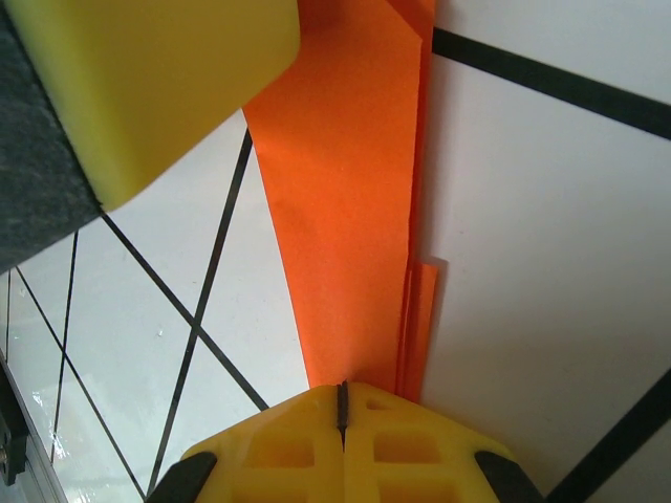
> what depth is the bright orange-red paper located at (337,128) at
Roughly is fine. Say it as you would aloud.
Eight centimetres.
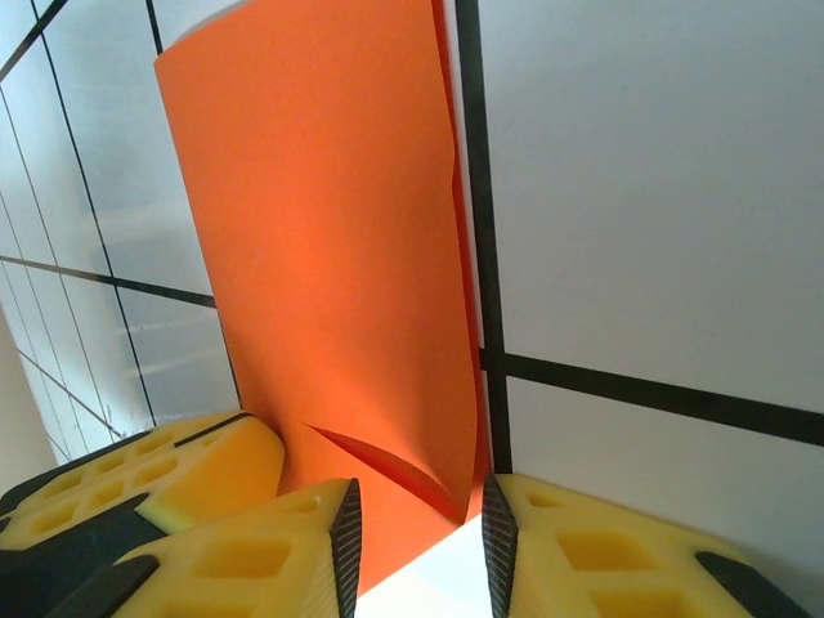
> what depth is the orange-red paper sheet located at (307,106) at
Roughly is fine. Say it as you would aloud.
Ten centimetres.
